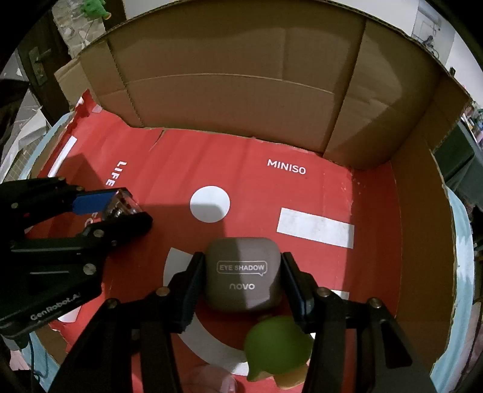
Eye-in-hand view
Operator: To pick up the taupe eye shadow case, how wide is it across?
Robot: Roughly 44 millimeters.
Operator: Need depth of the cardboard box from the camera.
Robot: Roughly 139 millimeters.
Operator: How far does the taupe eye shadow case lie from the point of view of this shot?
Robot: Roughly 103 millimeters.
